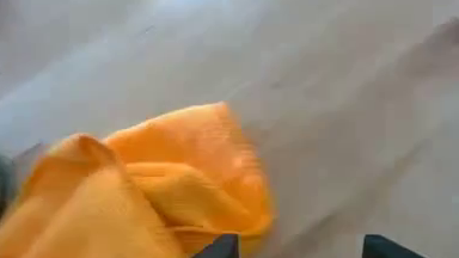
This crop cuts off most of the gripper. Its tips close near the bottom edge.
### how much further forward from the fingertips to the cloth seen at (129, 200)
Close to 0.051 metres.

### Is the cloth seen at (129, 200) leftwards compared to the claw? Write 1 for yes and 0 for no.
1

